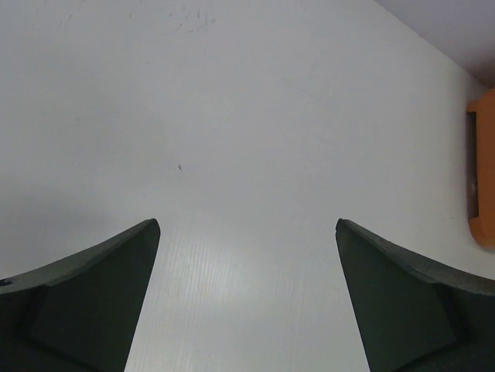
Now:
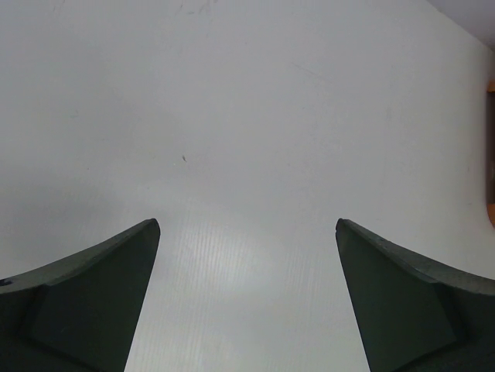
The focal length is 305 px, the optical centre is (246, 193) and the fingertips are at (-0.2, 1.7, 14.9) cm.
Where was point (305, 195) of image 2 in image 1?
[295, 205]
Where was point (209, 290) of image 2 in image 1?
[202, 298]
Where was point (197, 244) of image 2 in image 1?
[191, 250]
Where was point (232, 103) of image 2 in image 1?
[226, 115]
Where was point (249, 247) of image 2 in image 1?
[241, 256]
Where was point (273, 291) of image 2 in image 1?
[264, 301]
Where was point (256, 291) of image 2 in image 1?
[247, 300]
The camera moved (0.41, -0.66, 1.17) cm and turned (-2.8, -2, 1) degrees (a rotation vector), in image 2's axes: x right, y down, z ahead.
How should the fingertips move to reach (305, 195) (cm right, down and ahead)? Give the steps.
Match in image 1: (295, 205)
Lens distortion: small
Corrected for the turn = (295, 205) rotated by (2.8, 2, -1) degrees = (306, 189)
Shift in y = 189 − 195 = -6 px, too small to triangulate
Depth by eye ≈ 39.0 cm
Right of the camera = (x − centre x) × depth / focal length = (305 − 246) × 39.0 / 305 = 7.5 cm
Down from the camera = (y − centre y) × depth / focal length = (195 − 193) × 39.0 / 305 = 0.3 cm
Offset = (right, down, depth) − fingertips = (7.5, 0.3, 39.0) − (-0.2, 1.7, 14.9) = (7.7, -1.4, 24.1) cm
Is that point where the fingertips would close? no
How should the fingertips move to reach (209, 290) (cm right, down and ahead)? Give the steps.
Match in image 1: (202, 298)
Lens distortion: small, but the parallax is too slight for a reliable depth
Depth by eye ≈ 33.0 cm
Right of the camera = (x − centre x) × depth / focal length = (209 − 246) × 33.0 / 305 = -4.0 cm
Down from the camera = (y − centre y) × depth / focal length = (290 − 193) × 33.0 / 305 = 10.5 cm
Offset = (right, down, depth) − fingertips = (-4.0, 10.5, 33.0) − (-0.2, 1.7, 14.9) = (-3.8, 8.8, 18.1) cm
Is that point where the fingertips would close? no
